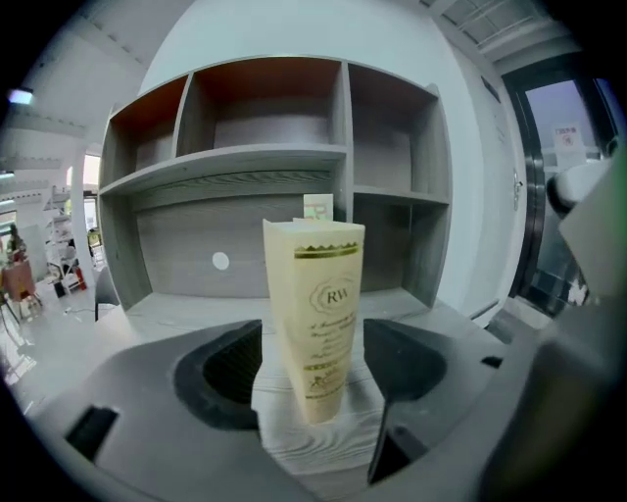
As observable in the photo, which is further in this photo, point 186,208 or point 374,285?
point 374,285

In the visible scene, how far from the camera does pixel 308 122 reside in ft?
0.981

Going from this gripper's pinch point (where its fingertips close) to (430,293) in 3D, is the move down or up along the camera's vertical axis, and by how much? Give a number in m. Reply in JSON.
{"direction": "down", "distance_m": 0.060}

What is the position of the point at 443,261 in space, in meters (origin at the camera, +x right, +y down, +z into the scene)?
(0.309, 0.025, 0.293)

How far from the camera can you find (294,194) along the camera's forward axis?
343 millimetres

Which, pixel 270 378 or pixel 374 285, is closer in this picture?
pixel 270 378

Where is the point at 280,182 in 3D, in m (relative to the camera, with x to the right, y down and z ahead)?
(-0.082, -0.162, 0.327)

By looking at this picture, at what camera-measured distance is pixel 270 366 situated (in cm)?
19.8

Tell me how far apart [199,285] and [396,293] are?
0.598 m

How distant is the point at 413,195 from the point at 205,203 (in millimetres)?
474

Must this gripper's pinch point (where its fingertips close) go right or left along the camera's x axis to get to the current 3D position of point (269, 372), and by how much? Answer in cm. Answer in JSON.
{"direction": "left", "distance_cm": 7.9}

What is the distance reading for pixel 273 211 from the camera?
348 mm

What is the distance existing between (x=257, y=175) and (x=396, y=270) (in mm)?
477

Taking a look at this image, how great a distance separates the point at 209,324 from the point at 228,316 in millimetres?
49

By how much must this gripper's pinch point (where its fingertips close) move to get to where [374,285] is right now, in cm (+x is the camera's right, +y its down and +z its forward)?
(17.7, 5.5, 32.7)

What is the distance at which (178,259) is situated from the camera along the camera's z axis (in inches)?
13.34

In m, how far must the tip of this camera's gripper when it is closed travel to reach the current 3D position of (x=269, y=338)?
0.209

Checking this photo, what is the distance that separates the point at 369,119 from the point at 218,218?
47.9cm

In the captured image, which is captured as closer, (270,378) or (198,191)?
(270,378)

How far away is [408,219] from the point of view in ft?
1.295

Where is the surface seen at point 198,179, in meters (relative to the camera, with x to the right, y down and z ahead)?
(-0.290, -0.177, 0.290)

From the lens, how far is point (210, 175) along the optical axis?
283 millimetres

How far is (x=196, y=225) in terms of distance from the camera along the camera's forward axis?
0.326m

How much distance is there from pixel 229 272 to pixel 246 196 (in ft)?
0.679

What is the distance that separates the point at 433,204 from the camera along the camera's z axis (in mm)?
291
